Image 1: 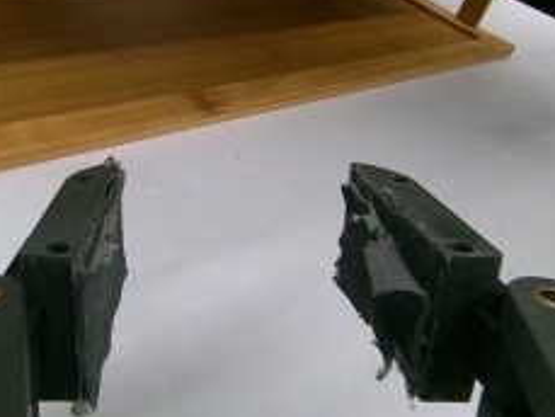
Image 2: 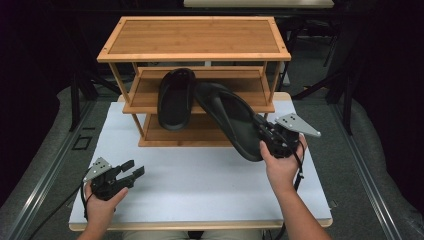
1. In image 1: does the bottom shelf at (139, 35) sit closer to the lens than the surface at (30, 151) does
no
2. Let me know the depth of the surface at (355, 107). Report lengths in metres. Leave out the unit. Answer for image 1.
0.339
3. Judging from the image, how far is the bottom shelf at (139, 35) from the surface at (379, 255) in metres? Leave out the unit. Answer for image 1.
0.283
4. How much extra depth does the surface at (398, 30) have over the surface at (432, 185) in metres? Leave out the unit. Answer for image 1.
0.145
